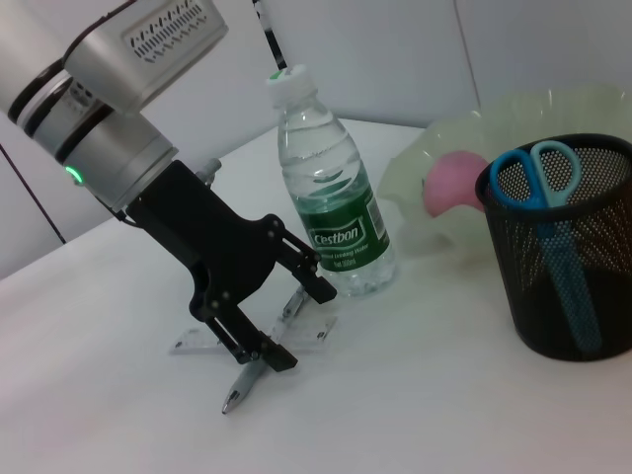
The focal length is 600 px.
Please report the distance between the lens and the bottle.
It's 0.423 metres away.
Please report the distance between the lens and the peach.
It's 0.466 metres away.
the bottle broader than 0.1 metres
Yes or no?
No.
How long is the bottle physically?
About 0.179 metres.
